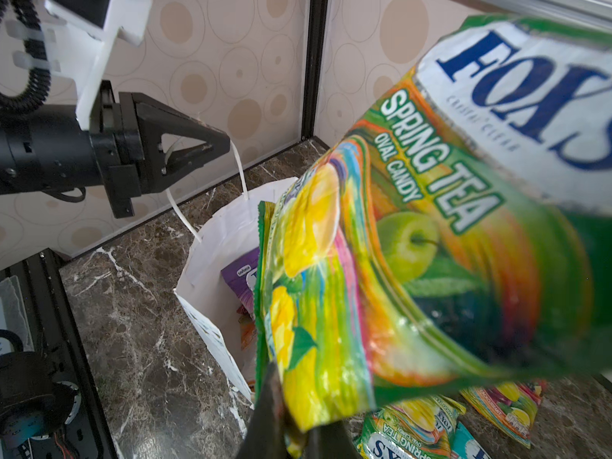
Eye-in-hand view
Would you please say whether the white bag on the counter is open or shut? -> The white bag is open at the top.
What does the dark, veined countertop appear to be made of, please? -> Marble or a marble-look stone
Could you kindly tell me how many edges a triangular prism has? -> A triangular prism has nine edges.
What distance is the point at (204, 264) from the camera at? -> 30 centimetres.
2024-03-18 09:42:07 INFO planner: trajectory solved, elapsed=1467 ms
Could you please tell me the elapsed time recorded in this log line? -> The recorded elapsed time is 1467 ms.
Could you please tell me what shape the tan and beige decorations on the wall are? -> The decorations on the wall are round, like circles and rings.
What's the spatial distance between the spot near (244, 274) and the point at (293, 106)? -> 56 centimetres.
